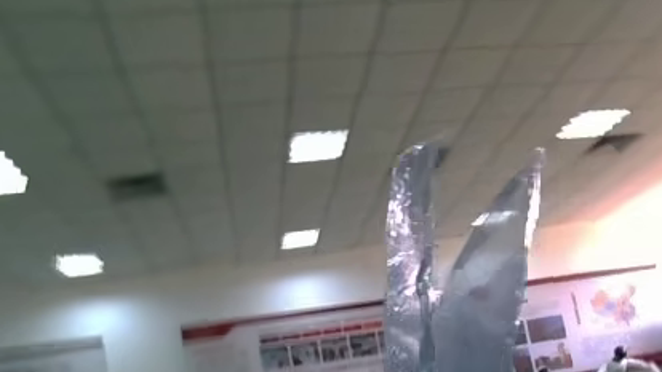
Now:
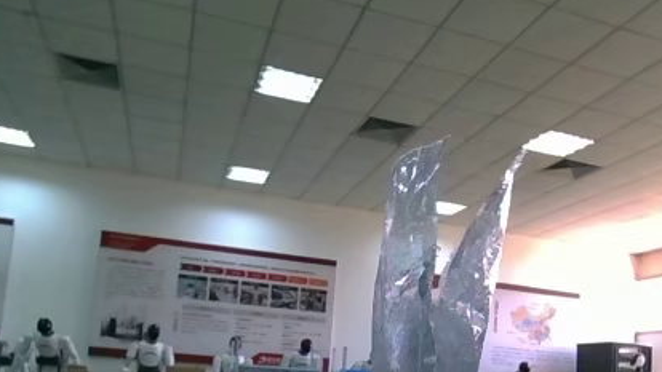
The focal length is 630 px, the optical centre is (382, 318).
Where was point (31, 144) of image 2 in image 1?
[101, 269]
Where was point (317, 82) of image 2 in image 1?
[344, 134]
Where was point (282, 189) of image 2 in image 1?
[336, 242]
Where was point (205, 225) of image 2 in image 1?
[273, 297]
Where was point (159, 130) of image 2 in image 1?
[210, 221]
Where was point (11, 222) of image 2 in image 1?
[101, 341]
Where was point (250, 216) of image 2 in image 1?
[312, 276]
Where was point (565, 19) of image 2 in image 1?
[567, 4]
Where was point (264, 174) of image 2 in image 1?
[315, 233]
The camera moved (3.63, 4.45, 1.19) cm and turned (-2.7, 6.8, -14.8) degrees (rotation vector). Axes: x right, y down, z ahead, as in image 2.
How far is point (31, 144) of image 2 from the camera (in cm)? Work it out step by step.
Same point in image 1: (101, 269)
Lens distortion: small
Without the rotation = (101, 269) rotated by (2.7, -6.8, 14.8) degrees = (32, 150)
Disparity in y = 150 - 144 = 6 px, too small to triangulate
Depth by eye ≈ 722.2 cm
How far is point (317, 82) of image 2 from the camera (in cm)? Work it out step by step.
Same point in image 1: (344, 134)
Lens distortion: small
Without the rotation = (344, 134) rotated by (2.7, -6.8, 14.8) degrees = (321, 86)
Disparity in x = 321 - 317 = 4 px, too small to triangulate
Depth by eye ≈ 555.8 cm
